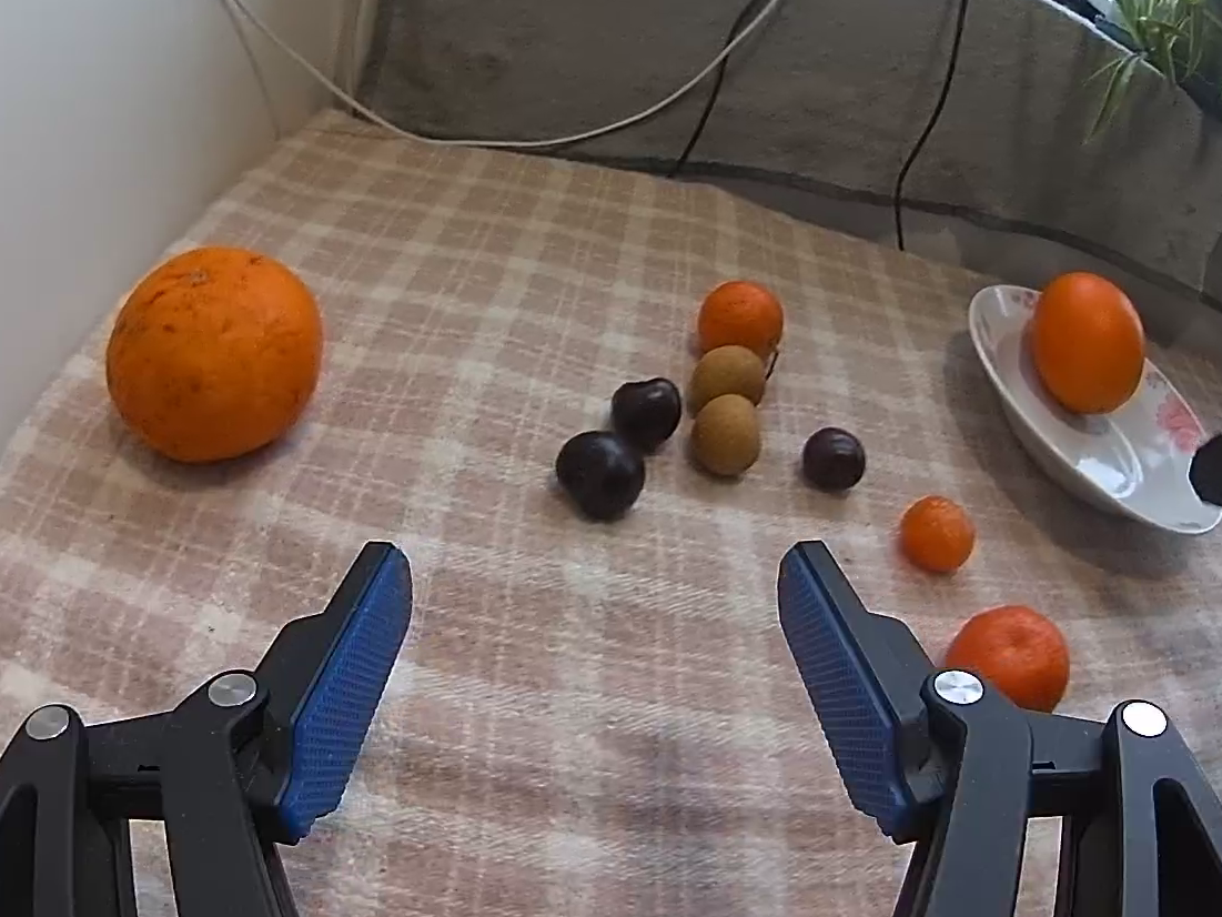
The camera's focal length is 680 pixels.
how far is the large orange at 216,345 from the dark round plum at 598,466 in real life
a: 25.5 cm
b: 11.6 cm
b
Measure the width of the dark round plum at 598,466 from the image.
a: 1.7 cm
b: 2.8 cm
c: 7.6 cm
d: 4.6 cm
b
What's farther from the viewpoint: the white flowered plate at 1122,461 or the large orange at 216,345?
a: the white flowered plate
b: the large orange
a
